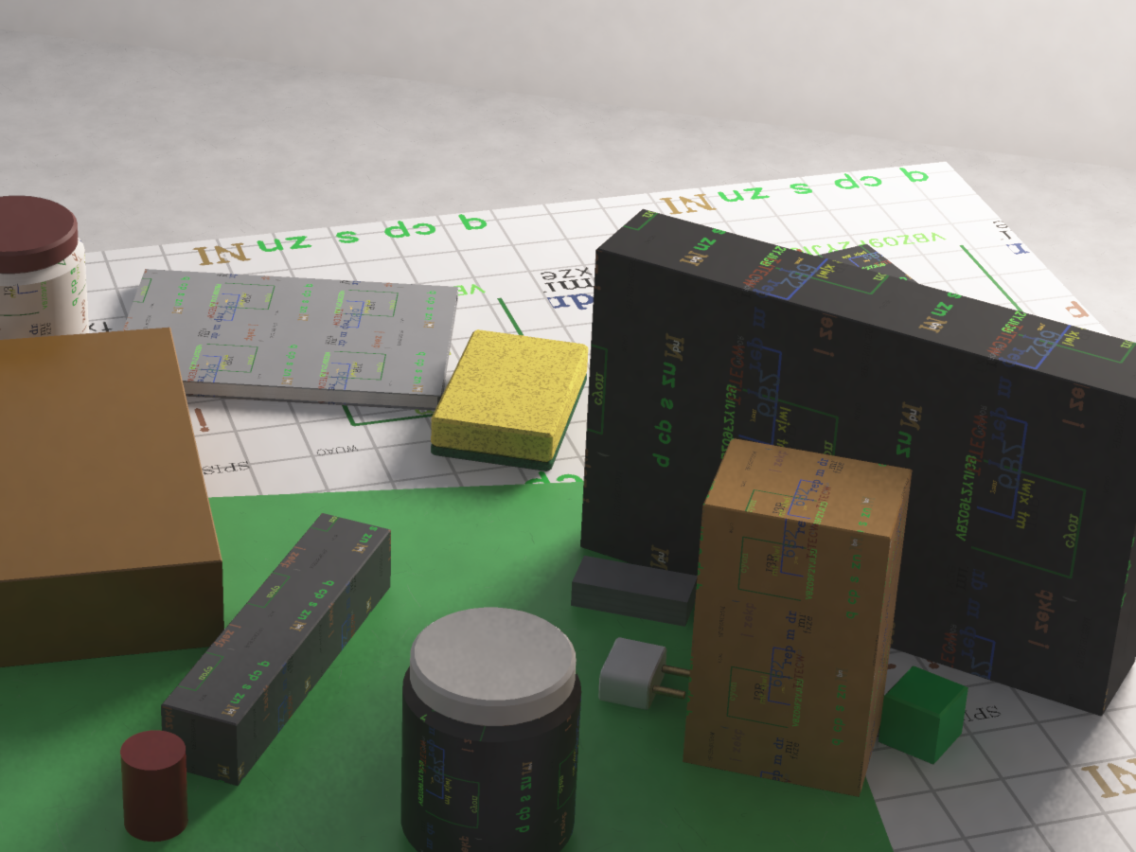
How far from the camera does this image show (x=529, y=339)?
1.741 meters

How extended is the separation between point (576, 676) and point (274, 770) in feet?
0.571

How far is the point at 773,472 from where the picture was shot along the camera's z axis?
1373 millimetres

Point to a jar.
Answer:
[489,735]

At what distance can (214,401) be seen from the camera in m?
1.712

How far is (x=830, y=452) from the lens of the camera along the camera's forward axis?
1.480 meters

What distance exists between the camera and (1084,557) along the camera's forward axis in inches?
56.50

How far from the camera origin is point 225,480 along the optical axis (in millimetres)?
1637

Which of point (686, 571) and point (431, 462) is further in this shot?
point (431, 462)

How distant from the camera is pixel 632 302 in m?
1.497

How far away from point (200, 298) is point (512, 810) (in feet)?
1.916

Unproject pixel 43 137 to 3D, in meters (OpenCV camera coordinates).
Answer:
(-0.738, -0.405, 3.960)

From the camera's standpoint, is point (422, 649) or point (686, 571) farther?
point (686, 571)

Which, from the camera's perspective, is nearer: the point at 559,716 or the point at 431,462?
the point at 559,716

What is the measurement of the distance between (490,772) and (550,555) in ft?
0.958

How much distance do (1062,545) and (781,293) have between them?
0.193 metres

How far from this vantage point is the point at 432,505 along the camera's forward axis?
1.622m

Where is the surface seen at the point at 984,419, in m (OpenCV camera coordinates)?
(0.211, -0.003, 1.426)
